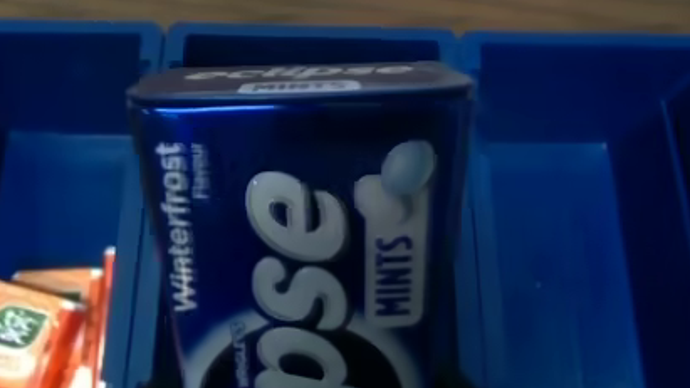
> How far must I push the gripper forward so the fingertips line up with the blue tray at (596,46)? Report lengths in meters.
Approximately 0.120 meters
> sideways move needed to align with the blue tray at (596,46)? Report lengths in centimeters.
9.2 centimeters right
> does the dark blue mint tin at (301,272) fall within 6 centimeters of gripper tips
Yep
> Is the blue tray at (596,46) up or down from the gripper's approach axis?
Up
